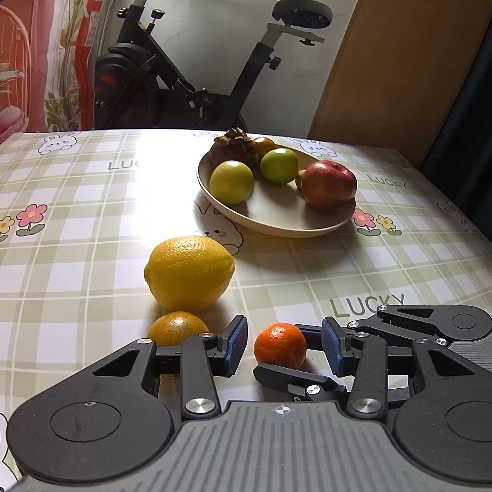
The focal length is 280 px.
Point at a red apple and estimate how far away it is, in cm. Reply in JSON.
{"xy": [329, 184], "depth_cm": 30.2}
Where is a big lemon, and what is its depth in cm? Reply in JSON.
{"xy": [189, 273], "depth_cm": 17.7}
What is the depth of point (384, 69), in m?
0.533
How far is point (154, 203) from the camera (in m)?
0.280
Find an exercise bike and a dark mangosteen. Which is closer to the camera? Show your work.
Exercise bike: pixel (183, 83), depth ≈ 76.7 cm
Dark mangosteen: pixel (232, 150), depth ≈ 30.4 cm
Compare the depths: 30.4 < 76.7
Closer to the camera: dark mangosteen
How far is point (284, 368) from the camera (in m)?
0.158
